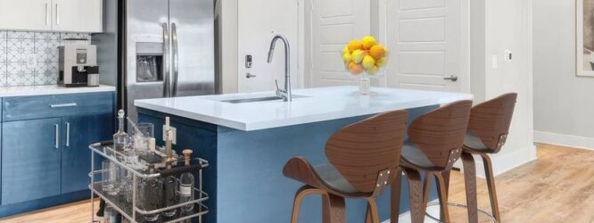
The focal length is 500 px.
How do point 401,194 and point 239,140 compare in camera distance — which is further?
point 401,194

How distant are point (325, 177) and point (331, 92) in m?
1.35

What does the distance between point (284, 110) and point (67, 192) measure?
224cm

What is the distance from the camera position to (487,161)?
267 cm

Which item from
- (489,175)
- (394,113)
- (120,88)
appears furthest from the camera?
(120,88)

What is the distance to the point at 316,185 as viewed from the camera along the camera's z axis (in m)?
1.86

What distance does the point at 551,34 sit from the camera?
20.5 feet

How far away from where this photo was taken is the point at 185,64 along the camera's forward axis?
4.22 m

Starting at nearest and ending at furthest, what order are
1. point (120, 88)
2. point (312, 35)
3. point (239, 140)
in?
point (239, 140) → point (120, 88) → point (312, 35)

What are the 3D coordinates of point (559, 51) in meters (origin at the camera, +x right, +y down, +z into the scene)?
(3.22, -0.74, 6.19)

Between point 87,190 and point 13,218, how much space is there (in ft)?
1.84

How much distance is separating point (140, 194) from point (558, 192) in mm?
3527

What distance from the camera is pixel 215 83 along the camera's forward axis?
499 cm

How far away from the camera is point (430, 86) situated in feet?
16.1

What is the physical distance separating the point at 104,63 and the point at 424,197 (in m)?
2.84

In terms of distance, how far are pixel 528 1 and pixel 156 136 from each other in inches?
170

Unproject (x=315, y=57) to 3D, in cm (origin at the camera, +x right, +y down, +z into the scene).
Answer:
(21, -64, 593)

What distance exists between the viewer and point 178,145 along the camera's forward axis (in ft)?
7.52

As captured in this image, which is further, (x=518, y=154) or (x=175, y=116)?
(x=518, y=154)

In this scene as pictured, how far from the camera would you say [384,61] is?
9.86ft

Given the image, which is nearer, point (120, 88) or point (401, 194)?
point (401, 194)

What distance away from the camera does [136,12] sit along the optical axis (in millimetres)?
3880

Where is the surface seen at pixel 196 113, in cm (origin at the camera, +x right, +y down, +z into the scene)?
(-42, 1, 208)
